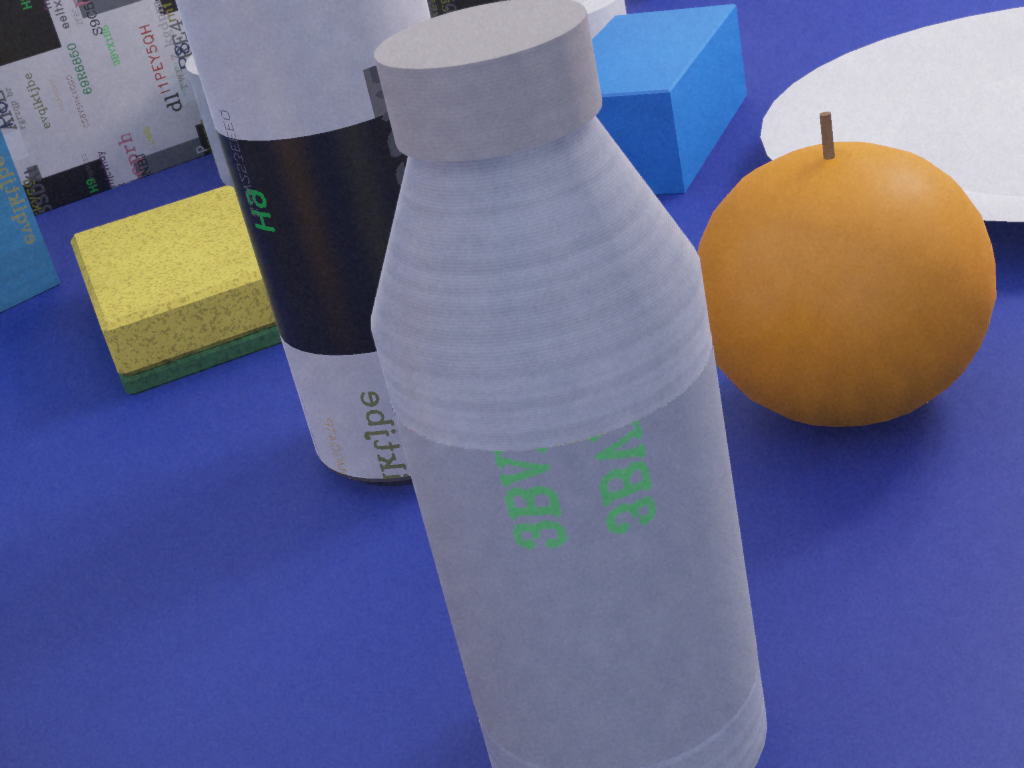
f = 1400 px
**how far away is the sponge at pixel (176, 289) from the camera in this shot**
roughly 0.419 metres

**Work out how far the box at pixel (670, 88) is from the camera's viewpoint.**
roughly 0.454 metres

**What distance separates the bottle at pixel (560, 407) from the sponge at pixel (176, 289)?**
roughly 0.252 metres

